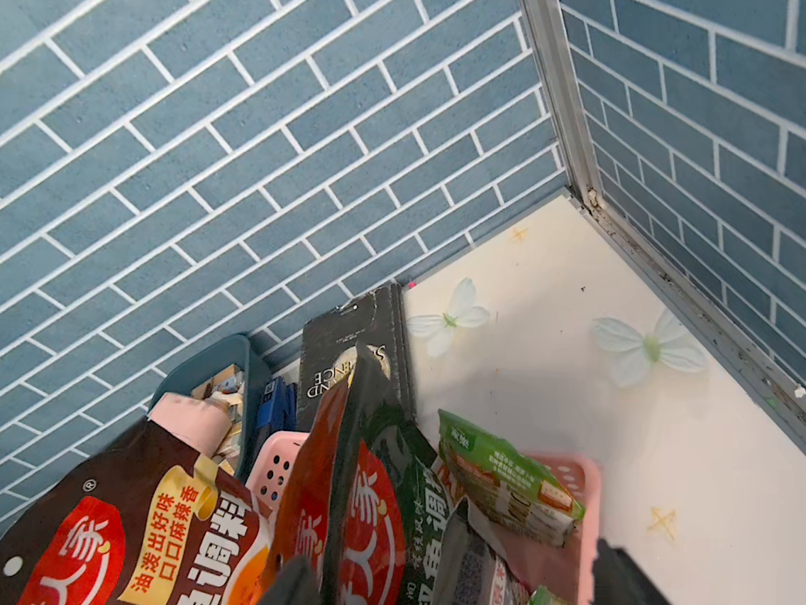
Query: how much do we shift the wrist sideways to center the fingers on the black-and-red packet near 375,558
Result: 4 centimetres left
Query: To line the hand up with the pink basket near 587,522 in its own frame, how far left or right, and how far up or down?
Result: 10 centimetres right, then 19 centimetres down
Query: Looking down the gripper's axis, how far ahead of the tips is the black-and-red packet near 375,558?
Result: about 10 centimetres
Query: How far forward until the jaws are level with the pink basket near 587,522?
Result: about 17 centimetres
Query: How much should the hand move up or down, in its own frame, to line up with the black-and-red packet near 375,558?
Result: 13 centimetres down
